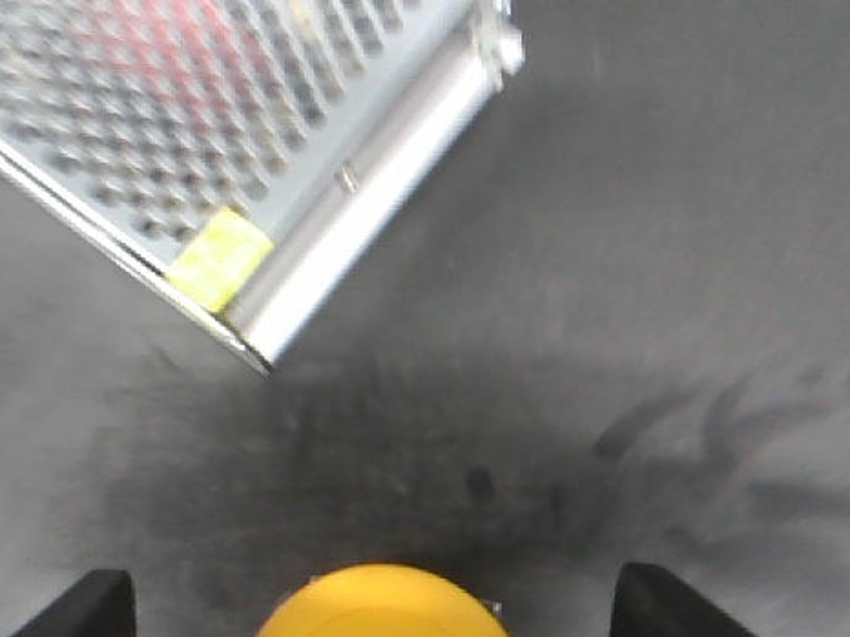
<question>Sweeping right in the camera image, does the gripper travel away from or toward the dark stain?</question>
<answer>toward</answer>
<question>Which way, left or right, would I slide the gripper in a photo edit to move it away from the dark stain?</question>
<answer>left</answer>
